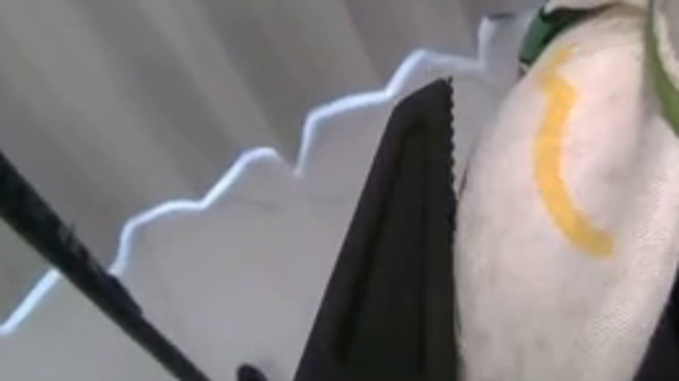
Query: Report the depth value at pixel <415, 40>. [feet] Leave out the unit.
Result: 5.4
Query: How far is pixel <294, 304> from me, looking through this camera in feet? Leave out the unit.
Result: 4.7
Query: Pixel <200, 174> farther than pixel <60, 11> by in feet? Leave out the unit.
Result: 1.0
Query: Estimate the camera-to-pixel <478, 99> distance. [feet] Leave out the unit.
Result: 5.2
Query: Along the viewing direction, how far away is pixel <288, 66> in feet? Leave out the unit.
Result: 5.0
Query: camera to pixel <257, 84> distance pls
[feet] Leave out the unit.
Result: 5.0
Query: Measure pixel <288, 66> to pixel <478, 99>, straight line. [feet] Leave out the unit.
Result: 1.2
